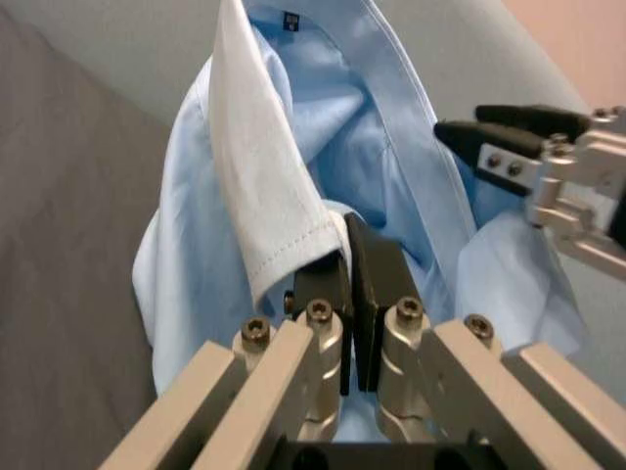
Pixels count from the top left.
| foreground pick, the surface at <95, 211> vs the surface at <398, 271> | The surface at <398, 271>. |
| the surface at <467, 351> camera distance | 73 mm. |
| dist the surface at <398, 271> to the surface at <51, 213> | 281 mm. |
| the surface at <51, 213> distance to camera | 253 mm. |
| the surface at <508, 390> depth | 64 mm. |
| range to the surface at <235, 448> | 56 mm. |
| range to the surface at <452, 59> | 462 mm. |
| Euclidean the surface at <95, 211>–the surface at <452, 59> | 474 mm. |
